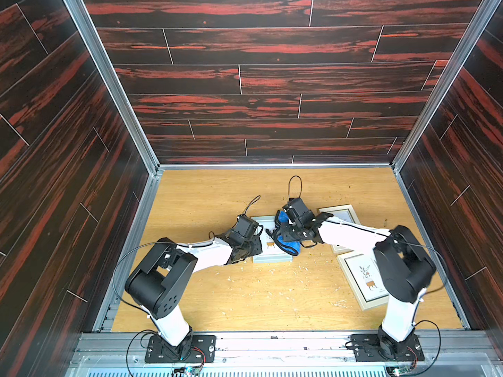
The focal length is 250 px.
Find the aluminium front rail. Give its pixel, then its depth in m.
(95, 354), 0.743 m
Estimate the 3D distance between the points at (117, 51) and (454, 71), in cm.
114.6
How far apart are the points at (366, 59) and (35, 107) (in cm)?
96.8
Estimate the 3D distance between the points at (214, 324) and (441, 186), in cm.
94.9
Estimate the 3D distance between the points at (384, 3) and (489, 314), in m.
0.970
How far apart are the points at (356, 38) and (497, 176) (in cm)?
58.6
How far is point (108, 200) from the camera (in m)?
0.925
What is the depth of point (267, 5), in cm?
73.6
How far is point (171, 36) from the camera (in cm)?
80.6
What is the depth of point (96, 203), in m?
0.842
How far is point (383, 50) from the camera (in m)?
0.844
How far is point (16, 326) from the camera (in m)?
0.569
